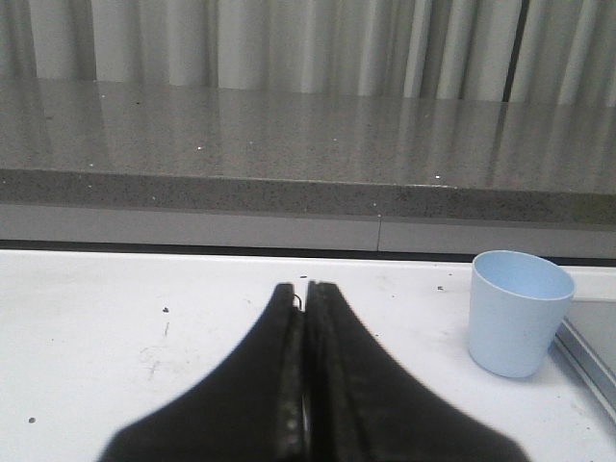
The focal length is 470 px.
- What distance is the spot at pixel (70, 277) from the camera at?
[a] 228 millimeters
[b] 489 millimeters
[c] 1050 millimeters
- b
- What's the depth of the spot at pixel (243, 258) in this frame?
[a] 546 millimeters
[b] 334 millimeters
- a
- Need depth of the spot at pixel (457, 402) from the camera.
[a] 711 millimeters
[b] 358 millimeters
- b
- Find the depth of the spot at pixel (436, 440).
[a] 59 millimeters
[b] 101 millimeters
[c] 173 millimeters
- a
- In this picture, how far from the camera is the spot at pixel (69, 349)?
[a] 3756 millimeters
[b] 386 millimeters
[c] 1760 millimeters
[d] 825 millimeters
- b
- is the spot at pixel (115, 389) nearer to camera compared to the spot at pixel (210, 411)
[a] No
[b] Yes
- a
